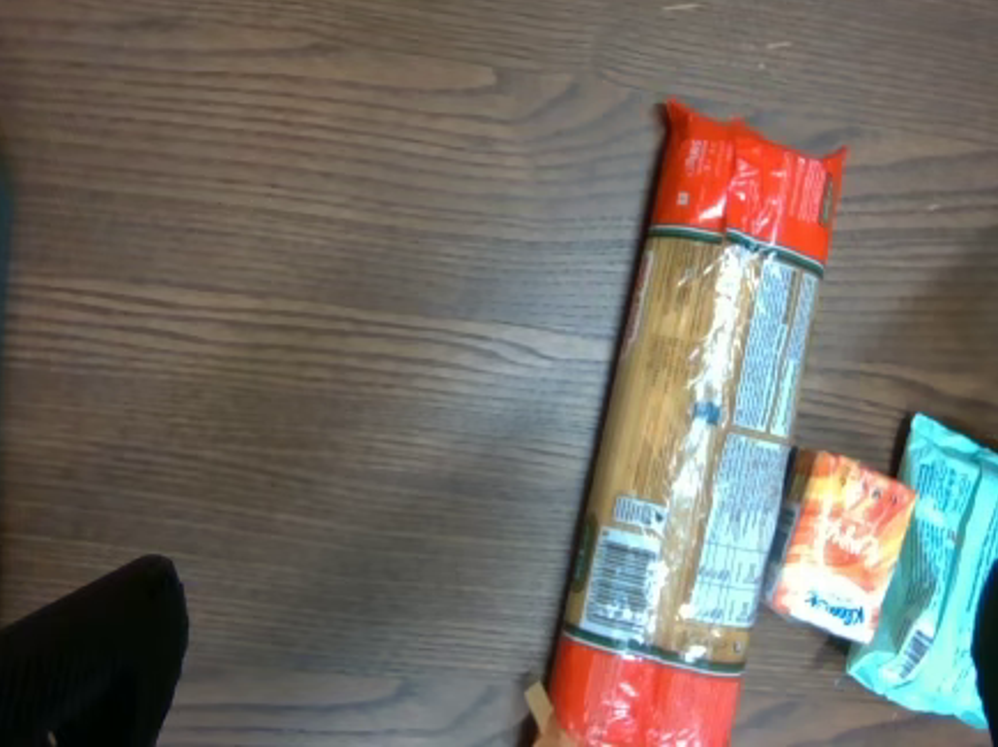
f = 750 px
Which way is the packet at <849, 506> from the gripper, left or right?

right

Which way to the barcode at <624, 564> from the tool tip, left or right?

right

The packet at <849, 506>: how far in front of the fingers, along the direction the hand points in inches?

7.7

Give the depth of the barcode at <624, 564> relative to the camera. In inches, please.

12.5

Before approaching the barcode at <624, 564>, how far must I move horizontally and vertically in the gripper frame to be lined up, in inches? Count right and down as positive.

0.9, 6.1

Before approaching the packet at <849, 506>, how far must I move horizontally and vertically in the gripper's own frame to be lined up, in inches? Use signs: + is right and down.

5.0, 5.7

